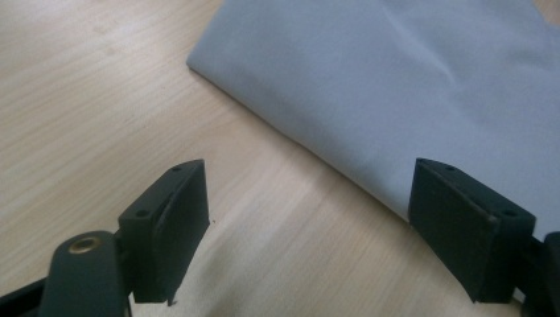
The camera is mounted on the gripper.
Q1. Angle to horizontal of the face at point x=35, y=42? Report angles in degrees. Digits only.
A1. 0

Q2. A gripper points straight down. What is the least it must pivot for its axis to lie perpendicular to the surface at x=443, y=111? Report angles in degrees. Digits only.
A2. 14

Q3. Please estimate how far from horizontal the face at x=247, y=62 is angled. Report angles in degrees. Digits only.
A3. 41

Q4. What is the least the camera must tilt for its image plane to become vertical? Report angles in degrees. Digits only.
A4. 58

